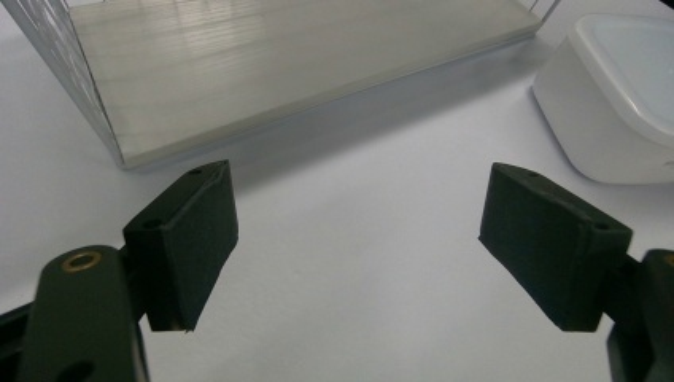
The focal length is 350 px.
Question: Roughly how far is the surface at (511, 212) from the surface at (417, 139) in the actual scene?
[A] 173 mm [B] 96 mm [C] 312 mm [D] 563 mm
Answer: A

Question: Determine whether the surface at (643, 124) or the surface at (641, 175) is closer to the camera.
[A] the surface at (643, 124) [B] the surface at (641, 175)
Answer: A

Question: What is the distance between the camera and the surface at (369, 241)?
[A] 52 mm [B] 84 mm [C] 134 mm [D] 213 mm
Answer: D

Question: Say which is more distant from the camera: the surface at (511, 212) or the surface at (170, 42).
[A] the surface at (511, 212) [B] the surface at (170, 42)
Answer: B

Question: What depth does the camera see the surface at (412, 349) at?
[A] 101 mm [B] 185 mm
Answer: B

Question: What is the depth value of the surface at (417, 139)?
[A] 261 mm [B] 185 mm [C] 131 mm [D] 92 mm
Answer: A

Question: Distance, the surface at (369, 241) to the surface at (412, 349)?
[A] 208 mm [B] 36 mm [C] 65 mm [D] 116 mm
Answer: C

